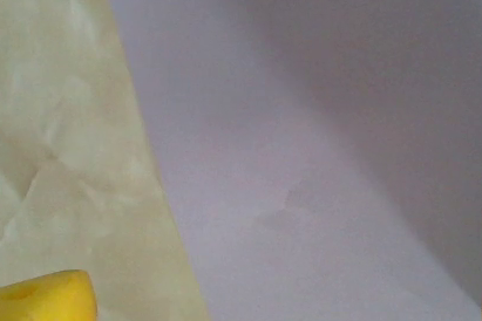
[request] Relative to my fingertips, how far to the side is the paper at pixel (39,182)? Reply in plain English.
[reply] To line the gripper up with the paper at pixel (39,182), it needs to move 95 mm left.
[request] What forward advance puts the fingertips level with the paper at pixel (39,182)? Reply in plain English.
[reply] The along-axis distance from the fingertips to the paper at pixel (39,182) works out to 76 mm.
